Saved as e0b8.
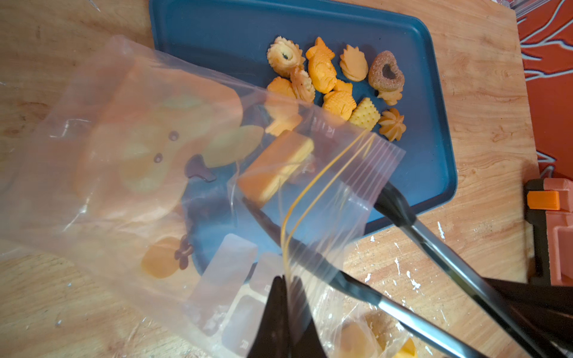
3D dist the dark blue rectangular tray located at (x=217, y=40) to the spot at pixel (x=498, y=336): 23.6 in
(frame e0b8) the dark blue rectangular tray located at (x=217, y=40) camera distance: 7.8 in
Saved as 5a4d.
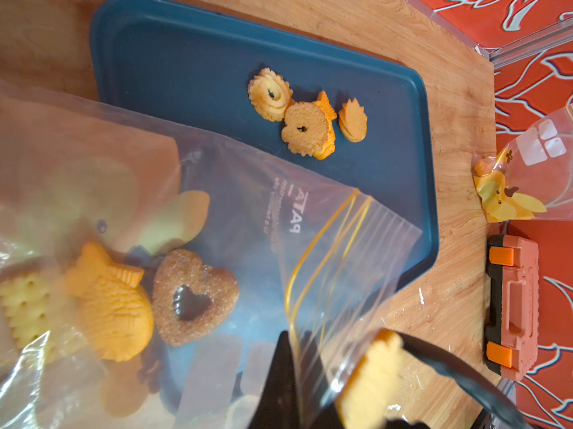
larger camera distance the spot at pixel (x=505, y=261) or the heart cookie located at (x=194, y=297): the spot at pixel (x=505, y=261)
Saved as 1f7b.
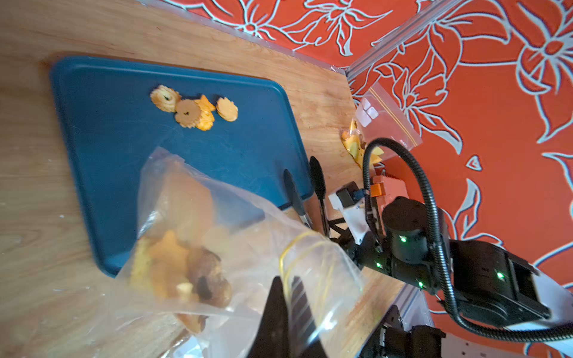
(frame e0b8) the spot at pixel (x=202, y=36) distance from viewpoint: 7.6 in
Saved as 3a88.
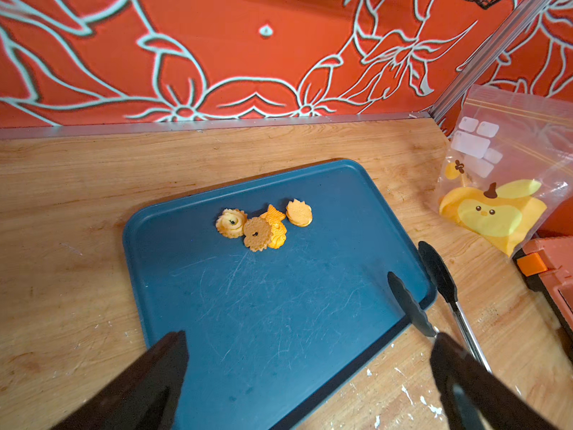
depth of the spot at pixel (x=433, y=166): 21.2 in
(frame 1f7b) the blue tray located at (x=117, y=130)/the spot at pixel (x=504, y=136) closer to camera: the blue tray located at (x=117, y=130)
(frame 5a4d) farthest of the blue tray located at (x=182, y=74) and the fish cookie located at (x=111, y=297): the blue tray
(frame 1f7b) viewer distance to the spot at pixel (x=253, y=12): 17.8 in
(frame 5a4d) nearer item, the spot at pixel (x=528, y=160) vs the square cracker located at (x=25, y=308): the square cracker located at (x=25, y=308)
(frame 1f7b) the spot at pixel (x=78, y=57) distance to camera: 9.9 in
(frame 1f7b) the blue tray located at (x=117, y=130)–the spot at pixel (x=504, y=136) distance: 33.4 in
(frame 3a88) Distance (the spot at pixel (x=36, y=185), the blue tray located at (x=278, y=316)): 12.0 in
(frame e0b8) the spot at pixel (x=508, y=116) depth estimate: 16.7 in
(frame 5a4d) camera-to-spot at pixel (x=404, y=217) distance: 12.7 in
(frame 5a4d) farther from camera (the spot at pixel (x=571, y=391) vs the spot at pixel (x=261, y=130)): the spot at pixel (x=571, y=391)
